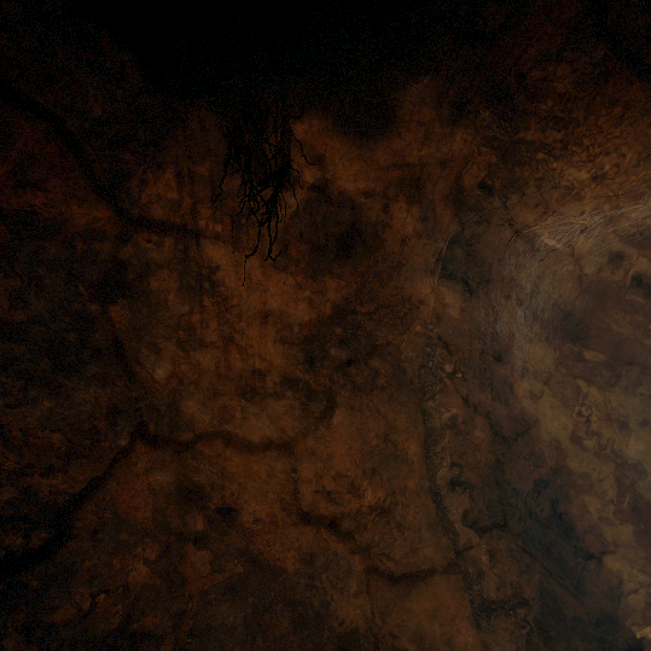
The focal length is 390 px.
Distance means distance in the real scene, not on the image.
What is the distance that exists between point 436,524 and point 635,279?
5.06 meters

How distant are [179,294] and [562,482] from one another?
230 inches

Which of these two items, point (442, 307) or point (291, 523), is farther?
point (442, 307)

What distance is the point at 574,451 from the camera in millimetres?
5847

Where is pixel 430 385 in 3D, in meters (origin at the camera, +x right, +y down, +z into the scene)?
(1.29, 0.74, 4.76)

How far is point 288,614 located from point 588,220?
466 cm

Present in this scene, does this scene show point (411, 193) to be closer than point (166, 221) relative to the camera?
No

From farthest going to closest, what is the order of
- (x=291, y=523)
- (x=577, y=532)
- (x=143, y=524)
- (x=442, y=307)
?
(x=577, y=532), (x=442, y=307), (x=291, y=523), (x=143, y=524)

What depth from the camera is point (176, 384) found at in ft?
9.05

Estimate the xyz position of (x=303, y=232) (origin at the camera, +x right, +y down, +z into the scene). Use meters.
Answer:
(-0.18, -0.77, 3.20)

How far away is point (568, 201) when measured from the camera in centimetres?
376

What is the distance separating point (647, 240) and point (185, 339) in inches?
250

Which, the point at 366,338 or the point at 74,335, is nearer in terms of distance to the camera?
the point at 74,335

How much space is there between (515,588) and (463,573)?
498 mm

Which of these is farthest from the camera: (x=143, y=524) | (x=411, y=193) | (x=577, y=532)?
(x=577, y=532)

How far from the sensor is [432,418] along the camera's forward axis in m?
4.66

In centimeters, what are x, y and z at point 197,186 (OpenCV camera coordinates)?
(-90, -98, 272)

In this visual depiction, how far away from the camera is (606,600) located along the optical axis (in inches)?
193

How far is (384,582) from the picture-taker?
3311mm

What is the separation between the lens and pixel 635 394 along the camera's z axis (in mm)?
7247

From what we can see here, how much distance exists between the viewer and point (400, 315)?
3952mm

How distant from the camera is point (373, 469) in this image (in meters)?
3.43

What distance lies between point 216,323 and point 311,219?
114 centimetres
